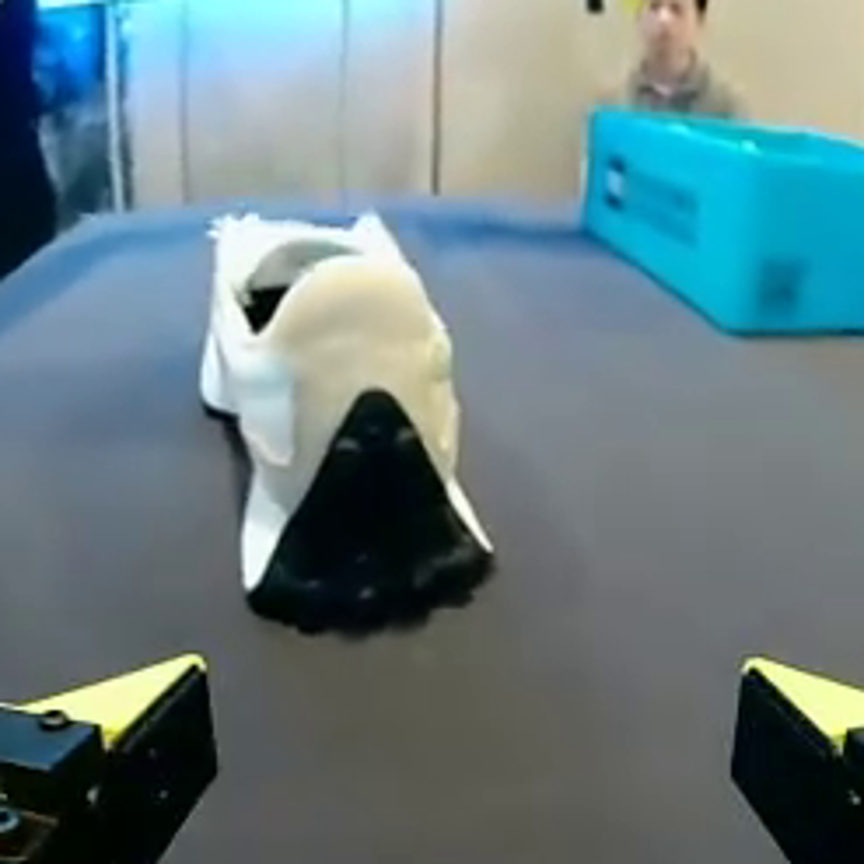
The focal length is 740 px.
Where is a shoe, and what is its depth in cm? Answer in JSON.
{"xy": [330, 404], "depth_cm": 22.5}
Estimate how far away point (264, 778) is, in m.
0.186
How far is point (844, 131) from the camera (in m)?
2.181
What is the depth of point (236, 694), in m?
0.215
